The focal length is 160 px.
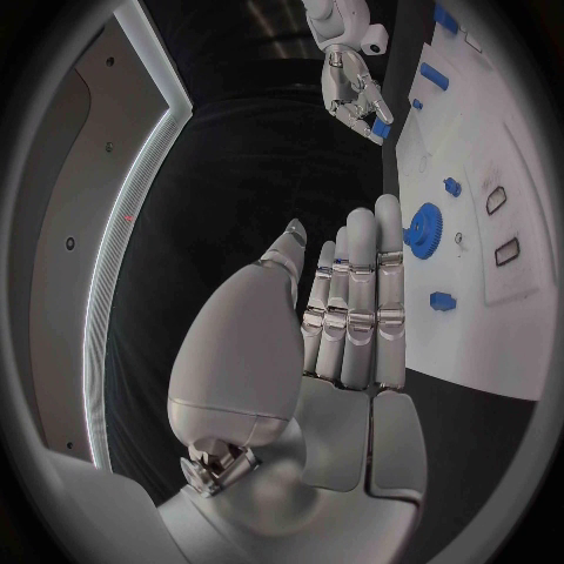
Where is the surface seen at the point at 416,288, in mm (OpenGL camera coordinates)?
(174, -3, -166)

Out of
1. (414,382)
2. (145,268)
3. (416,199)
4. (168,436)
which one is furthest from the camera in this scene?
(145,268)

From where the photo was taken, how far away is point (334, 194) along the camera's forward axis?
25.39 inches

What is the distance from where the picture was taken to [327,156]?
2.233 ft

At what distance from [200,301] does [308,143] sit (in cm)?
80.9

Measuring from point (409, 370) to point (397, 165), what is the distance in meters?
0.300

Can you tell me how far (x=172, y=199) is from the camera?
0.747 metres

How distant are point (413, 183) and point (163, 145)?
57.63 inches

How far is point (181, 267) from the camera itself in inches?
25.72

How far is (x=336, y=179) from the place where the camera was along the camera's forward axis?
2.157 ft

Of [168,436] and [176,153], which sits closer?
[168,436]

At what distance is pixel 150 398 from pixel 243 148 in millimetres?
1166

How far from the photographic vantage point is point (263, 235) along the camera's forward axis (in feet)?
2.054

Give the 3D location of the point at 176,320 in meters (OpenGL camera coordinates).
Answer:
(-0.477, -0.125, -0.614)

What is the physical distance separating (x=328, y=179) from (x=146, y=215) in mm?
1108

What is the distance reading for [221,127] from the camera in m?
0.804

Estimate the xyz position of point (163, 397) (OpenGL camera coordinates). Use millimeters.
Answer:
(-577, -433, -570)

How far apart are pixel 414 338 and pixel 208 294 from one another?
2.165 ft

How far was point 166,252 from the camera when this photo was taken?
685mm

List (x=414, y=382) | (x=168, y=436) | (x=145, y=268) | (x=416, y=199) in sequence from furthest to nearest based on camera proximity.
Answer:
(x=145, y=268) → (x=168, y=436) → (x=416, y=199) → (x=414, y=382)

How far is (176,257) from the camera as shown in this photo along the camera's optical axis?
66.8cm

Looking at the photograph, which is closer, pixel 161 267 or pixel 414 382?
pixel 414 382

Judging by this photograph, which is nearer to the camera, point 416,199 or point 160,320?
point 416,199
